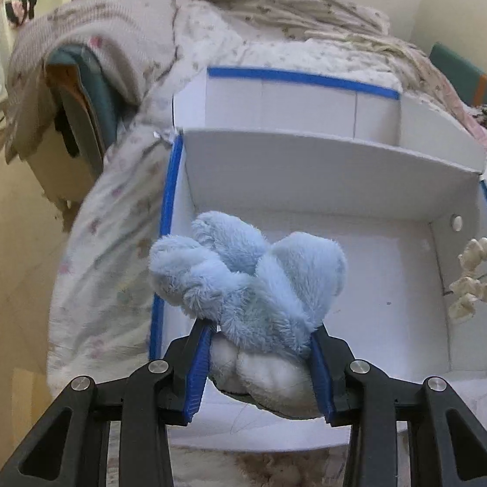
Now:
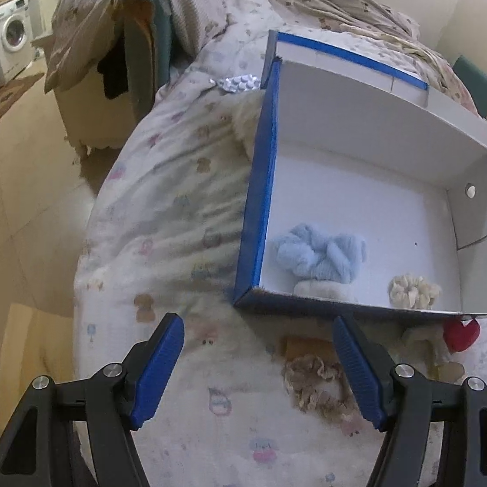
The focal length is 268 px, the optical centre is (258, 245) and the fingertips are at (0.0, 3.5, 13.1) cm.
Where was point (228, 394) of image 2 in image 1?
[188, 480]
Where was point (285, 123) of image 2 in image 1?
[211, 188]
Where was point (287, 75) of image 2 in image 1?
[193, 147]
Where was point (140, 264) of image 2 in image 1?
[93, 368]
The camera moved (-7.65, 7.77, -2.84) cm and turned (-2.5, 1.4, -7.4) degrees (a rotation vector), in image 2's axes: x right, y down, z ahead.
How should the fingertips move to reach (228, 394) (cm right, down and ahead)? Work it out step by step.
Same point in image 1: (188, 480)
Lens distortion: too large to triangulate
Depth ~ 21.5 cm
Right of the camera ~ -2.7 cm
Down from the camera ~ 13.4 cm
Offset = (right, down, depth) - fingertips = (-2.7, 13.4, 21.5) - (0.0, 3.5, 13.1) = (-2.7, 9.9, 8.4) cm
Between the fingers? no
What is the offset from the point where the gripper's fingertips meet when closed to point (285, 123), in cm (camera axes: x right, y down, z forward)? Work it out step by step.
Same point in image 1: (211, 188)
Lens distortion: large, but it mostly cancels out here
Without the rotation = (211, 188) rotated by (2.5, -1.4, 7.4) degrees = (212, 169)
Disparity in x = 212 - 285 = -73 px
Pixels from centre = 212 - 258 = -46 px
Depth = (focal length * move right - pixels from centre * move ahead) / disparity = (268 * (-7.65) - (-46) * (-2.84)) / (-73) = (-2050.2 - 130.64) / (-73) = -2180.84 / (-73) = 29.9 cm
Right of the camera ~ 3.2 cm
Down from the camera ~ -14.7 cm
Offset = (right, down, depth) - fingertips = (3.2, -14.7, 29.9) - (0.0, 3.5, 13.1) = (3.2, -18.2, 16.8) cm
Between the fingers? no
